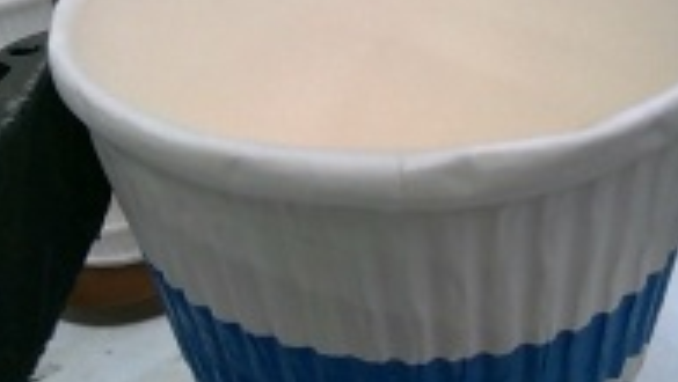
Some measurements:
Q: What is the depth value of the spot at <318, 98> in metres?
A: 0.106m.
Q: Report the depth value at the spot at <67, 335>. I need it in metres.
A: 0.259m.
Q: Need depth of the spot at <672, 380> from the camera. I need it in metres.
A: 0.205m.
Q: The spot at <464, 71> — depth in metres?
A: 0.107m.
Q: Please give distance of the spot at <318, 98> from the spot at <88, 307>. I need it in metres.
A: 0.177m.
Q: Tell me the distance from the viewpoint to the spot at <186, 269>. I need it in metres.
A: 0.076m.
Q: Tell me how far into the scene the spot at <186, 272> sits, measured from the camera. I need it in metres.
A: 0.076m.
